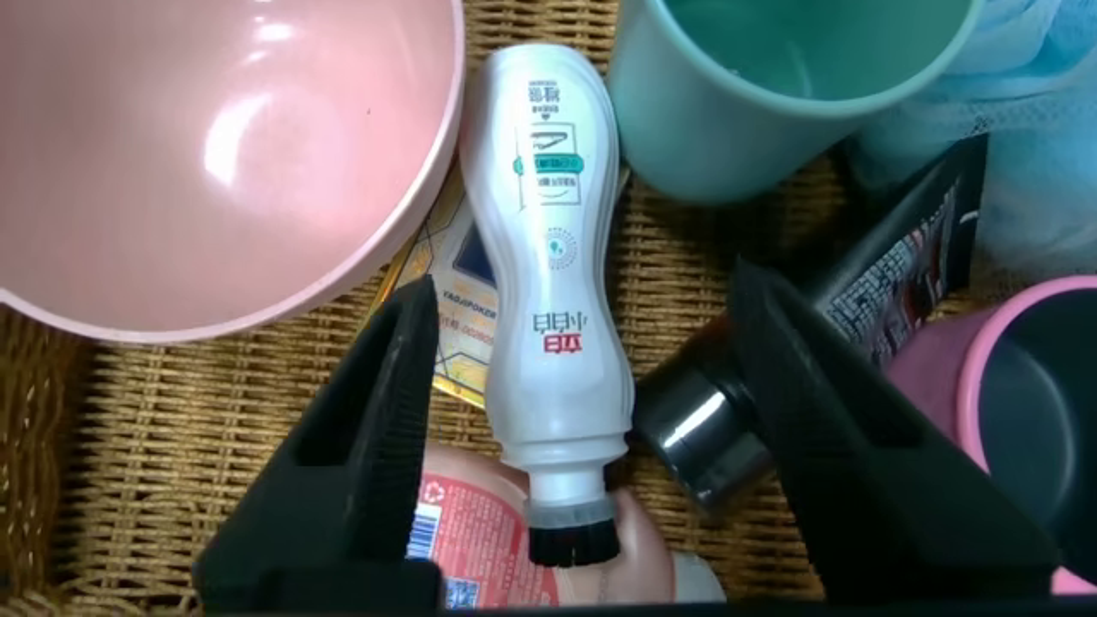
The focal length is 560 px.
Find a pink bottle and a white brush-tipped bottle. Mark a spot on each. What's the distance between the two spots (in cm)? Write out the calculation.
Pink bottle: at (499, 540), depth: about 16.8 cm
White brush-tipped bottle: at (545, 257), depth: about 15.2 cm
Gap in the image plane: about 8.6 cm
Depth gap = 16.8 - 15.2 = 1.6 cm
Total distance = sqrt(gap in the image plane^2 + depth gap^2) = sqrt(8.6^2 + 1.6^2) = 8.7 cm
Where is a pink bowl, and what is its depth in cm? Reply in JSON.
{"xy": [206, 155], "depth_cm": 18.3}
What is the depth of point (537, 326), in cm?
14.9
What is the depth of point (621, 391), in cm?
15.1
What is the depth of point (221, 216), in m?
0.18
